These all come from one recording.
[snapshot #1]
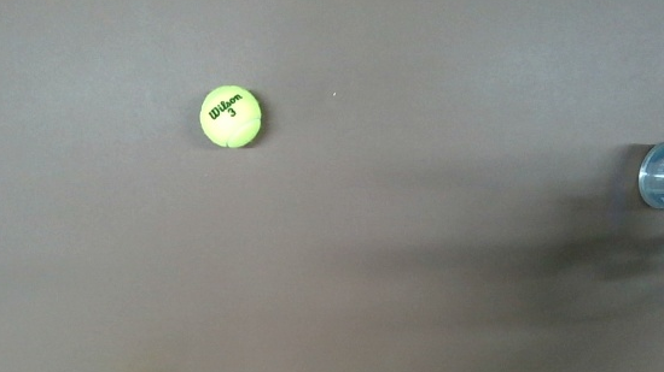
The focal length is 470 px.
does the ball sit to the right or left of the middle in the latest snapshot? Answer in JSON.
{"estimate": "left"}

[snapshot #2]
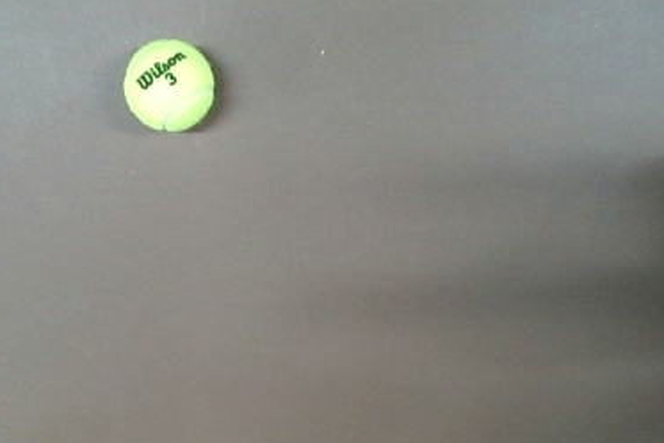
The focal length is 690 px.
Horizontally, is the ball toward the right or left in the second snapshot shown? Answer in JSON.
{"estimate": "left"}

